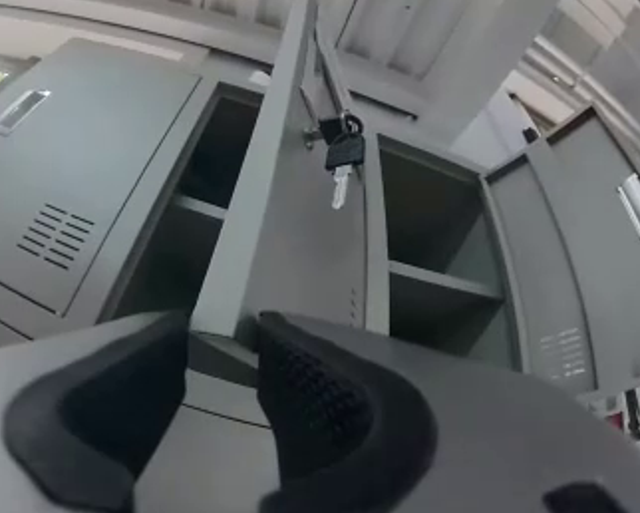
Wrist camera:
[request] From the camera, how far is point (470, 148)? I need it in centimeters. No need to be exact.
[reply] 159 cm.
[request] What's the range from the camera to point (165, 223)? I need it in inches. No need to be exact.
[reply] 15 in.
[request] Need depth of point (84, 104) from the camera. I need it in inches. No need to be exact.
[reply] 12 in.
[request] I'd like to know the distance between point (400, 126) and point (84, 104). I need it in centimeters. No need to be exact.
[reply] 139 cm.
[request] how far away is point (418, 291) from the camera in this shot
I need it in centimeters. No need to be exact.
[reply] 52 cm.
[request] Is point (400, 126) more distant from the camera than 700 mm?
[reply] Yes.
